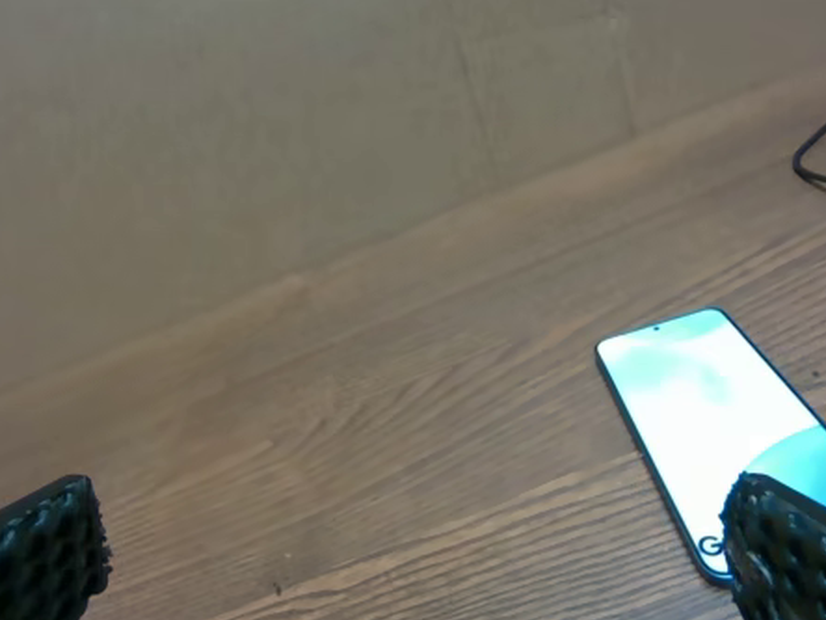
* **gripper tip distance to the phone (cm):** 25
